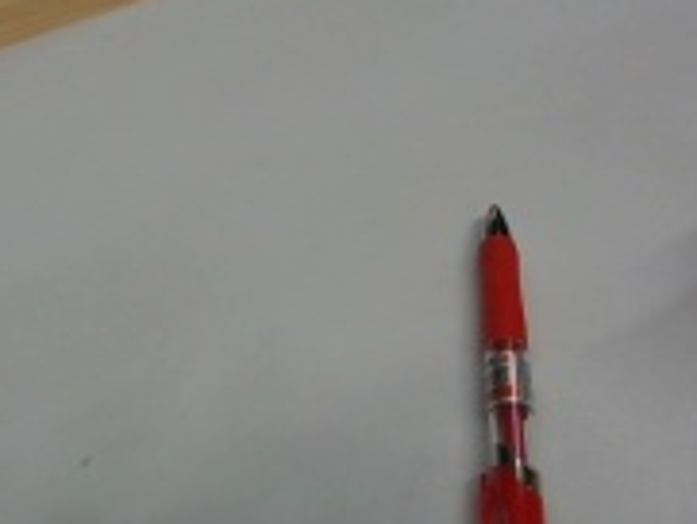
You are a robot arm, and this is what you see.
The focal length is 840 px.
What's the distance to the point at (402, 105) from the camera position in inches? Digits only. 12.0
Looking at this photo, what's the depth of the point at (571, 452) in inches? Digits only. 8.6
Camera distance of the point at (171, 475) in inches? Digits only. 8.1
